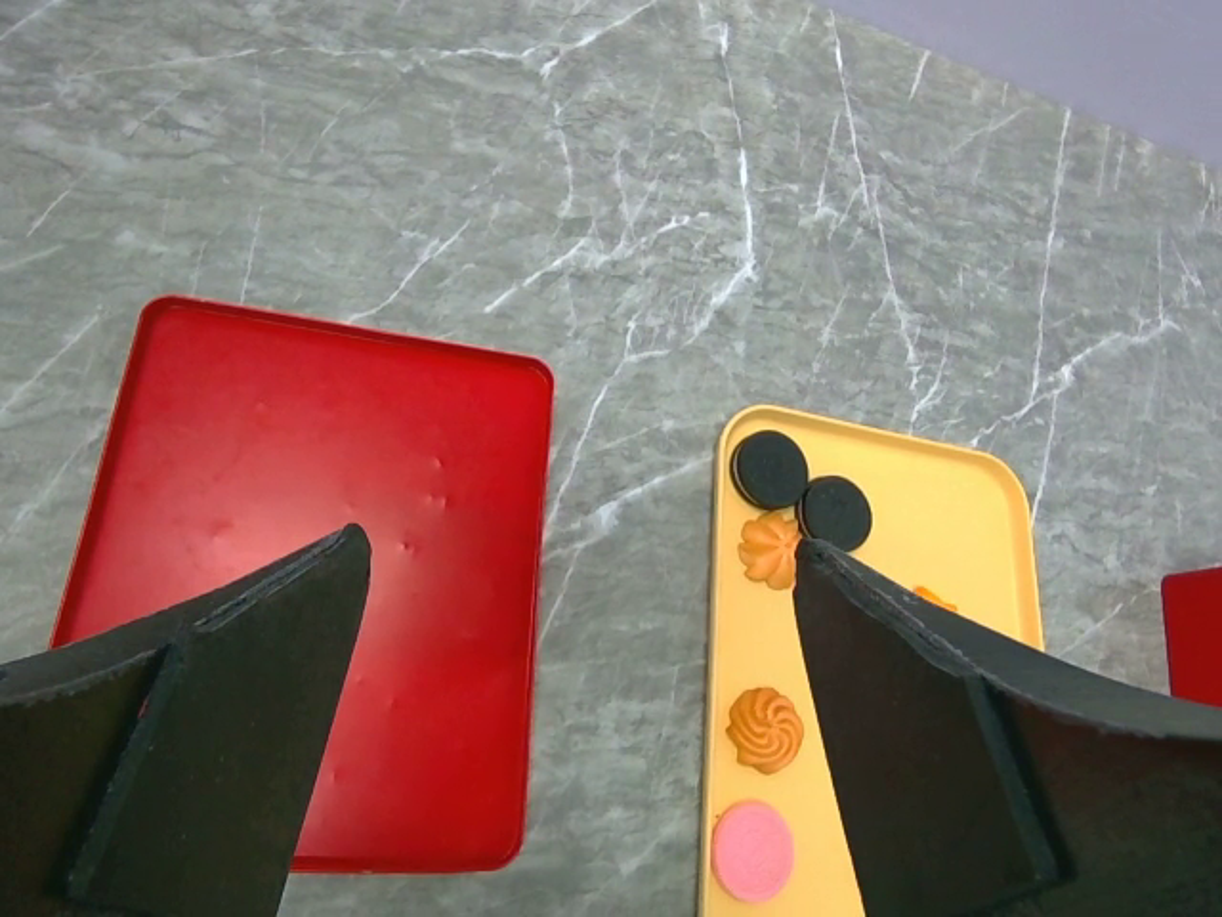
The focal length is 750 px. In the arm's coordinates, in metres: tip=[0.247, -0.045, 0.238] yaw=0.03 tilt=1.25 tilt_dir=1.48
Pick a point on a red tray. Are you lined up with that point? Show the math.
Red tray: at (264, 428)
Spot straight below the gripper: (438, 653)
Gap right in the picture ≈ -0.091 m
Gap up in the picture ≈ 0.100 m
Picture right, in the arm's axes = (cos(yaw), sin(yaw)) = (cos(0.03), sin(0.03)) = (1.000, 0.030)
Picture up, in the arm's axes = (-sin(yaw), cos(yaw)) = (-0.030, 1.000)
Move = gap right · picture right + gap up · picture up = -0.091 · (1.000, 0.030) + 0.100 · (-0.030, 1.000) = (-0.094, 0.097) m
New position = tip + move = (0.247, -0.045) + (-0.094, 0.097) = (0.153, 0.052) m
Distance to move = √((-0.094)² + 0.097²) = 0.135 m
Lined up (within 0.02 m)? 0.135 ≥ 0.02, so no
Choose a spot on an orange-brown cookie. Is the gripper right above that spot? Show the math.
Orange-brown cookie: at (766, 730)
Spot straight below the gripper: (438, 653)
Gap right in the picture ≈ 0.166 m
Gap up in the picture ≈ -0.034 m
Picture right, in the arm's axes = (cos(yaw), sin(yaw)) = (cos(0.03), sin(0.03)) = (1.000, 0.030)
Picture up, in the arm's axes = (-sin(yaw), cos(yaw)) = (-0.030, 1.000)
Move = gap right · picture right + gap up · picture up = 0.166 · (1.000, 0.030) + (-0.034) · (-0.030, 1.000) = (0.167, -0.029) m
New position = tip + move = (0.247, -0.045) + (0.167, -0.029) = (0.414, -0.074) m
Distance to move = √(0.167² + (-0.029)²) = 0.169 m
Lined up (within 0.02 m)? 0.169 ≥ 0.02, so no
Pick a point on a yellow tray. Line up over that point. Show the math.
Yellow tray: at (951, 520)
Spot straight below the gripper: (438, 653)
Gap right in the picture ≈ 0.309 m
Gap up in the picture ≈ 0.092 m
Picture right, in the arm's axes = (cos(yaw), sin(yaw)) = (cos(0.03), sin(0.03)) = (1.000, 0.030)
Picture up, in the arm's axes = (-sin(yaw), cos(yaw)) = (-0.030, 1.000)
Move = gap right · picture right + gap up · picture up = 0.309 · (1.000, 0.030) + 0.092 · (-0.030, 1.000) = (0.306, 0.101) m
New position = tip + move = (0.247, -0.045) + (0.306, 0.101) = (0.553, 0.056) m
Distance to move = √(0.306² + 0.101²) = 0.322 m
Lined up before the move (within 0.02 m)? 0.322 ≥ 0.02, so no
